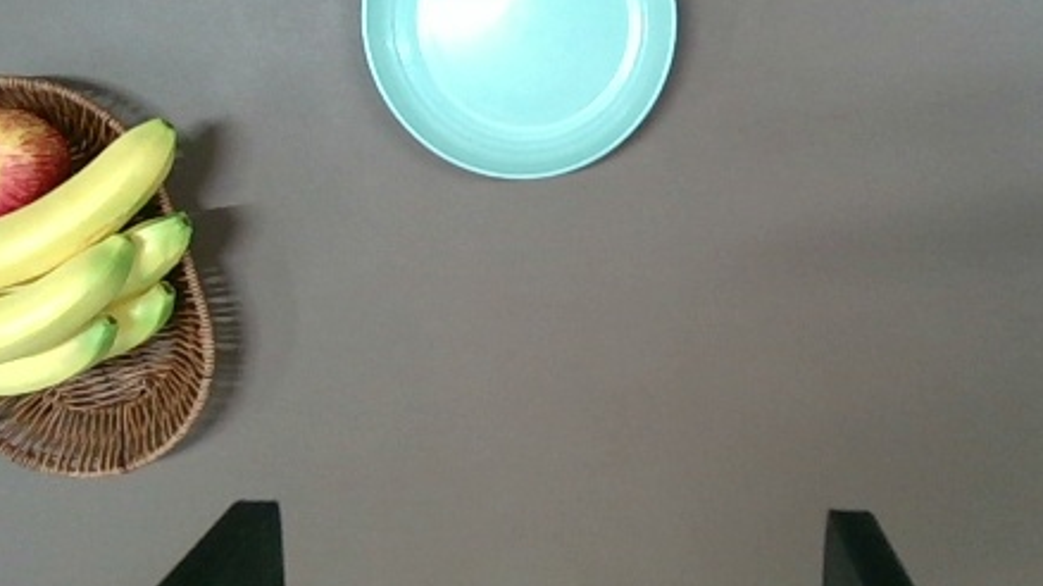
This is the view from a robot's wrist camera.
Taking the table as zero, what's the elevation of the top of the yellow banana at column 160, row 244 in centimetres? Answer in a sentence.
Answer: It reaches 6.4 centimetres.
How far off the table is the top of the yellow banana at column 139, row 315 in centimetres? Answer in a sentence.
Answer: It reaches 5.7 centimetres.
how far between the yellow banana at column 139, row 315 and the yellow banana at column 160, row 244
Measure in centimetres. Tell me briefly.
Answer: roughly 5.4 centimetres
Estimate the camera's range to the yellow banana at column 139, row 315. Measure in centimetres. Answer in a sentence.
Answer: It's about 59.3 centimetres away.
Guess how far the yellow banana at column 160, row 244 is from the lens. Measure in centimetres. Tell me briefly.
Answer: 57.6 centimetres or so.
